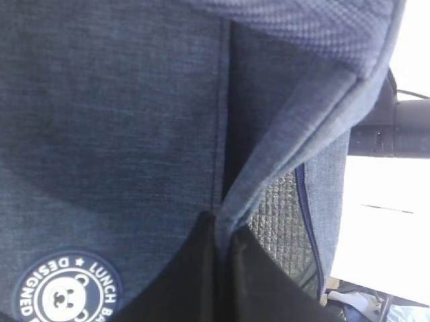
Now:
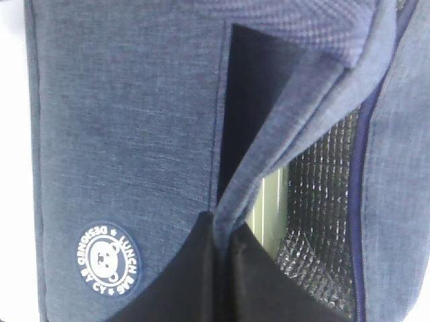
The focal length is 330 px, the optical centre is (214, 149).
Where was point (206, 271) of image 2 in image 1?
on the gripper
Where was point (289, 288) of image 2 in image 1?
on the gripper
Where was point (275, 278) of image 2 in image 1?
on the gripper
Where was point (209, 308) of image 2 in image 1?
on the gripper
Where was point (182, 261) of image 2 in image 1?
on the gripper
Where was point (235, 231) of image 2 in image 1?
on the gripper
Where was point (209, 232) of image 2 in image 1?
on the gripper
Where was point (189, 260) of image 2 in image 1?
on the gripper
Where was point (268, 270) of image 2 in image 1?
on the gripper
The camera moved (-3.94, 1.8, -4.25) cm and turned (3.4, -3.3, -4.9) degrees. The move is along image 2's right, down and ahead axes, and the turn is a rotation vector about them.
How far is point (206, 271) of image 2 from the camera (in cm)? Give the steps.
In image 1: it moves with the camera, so can't triangulate
Depth by eye ≈ 8.1 cm
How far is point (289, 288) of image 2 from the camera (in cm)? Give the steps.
In image 1: it moves with the camera, so can't triangulate
Depth by eye ≈ 7.3 cm
